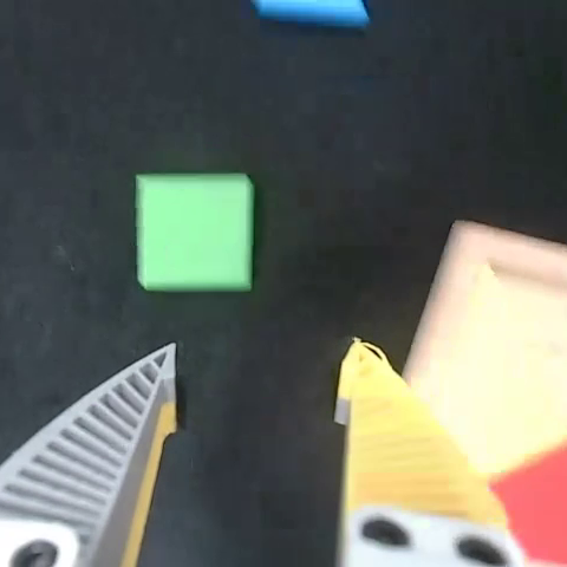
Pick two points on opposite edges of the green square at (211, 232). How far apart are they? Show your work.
Real size: about 3.7 cm
Endpoints: (136, 232), (253, 232)
Apparent size = 253 - 136 = 117 px
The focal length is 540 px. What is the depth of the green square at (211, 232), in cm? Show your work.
Depth = focal length * real size / apparent size = 540 * 3.7 / 117 = 17.1 cm
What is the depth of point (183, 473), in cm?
19.2
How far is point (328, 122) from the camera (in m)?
0.17
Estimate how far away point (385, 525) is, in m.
0.07
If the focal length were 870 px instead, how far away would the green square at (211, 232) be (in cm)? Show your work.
Depth = focal length * real size / apparent size = 870 * 3.7 / 117 = 27.5 cm
